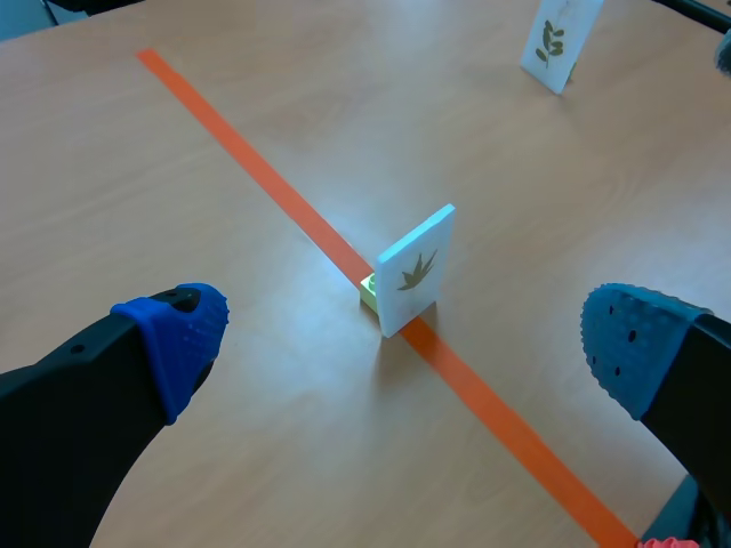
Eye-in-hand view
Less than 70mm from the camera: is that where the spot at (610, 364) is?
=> No
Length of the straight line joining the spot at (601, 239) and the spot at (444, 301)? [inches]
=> approx 5.8in
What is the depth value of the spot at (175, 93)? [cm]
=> Roughly 42.6cm.
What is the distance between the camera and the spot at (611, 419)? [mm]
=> 282mm, roughly.
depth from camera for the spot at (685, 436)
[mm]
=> Its depth is about 83mm.
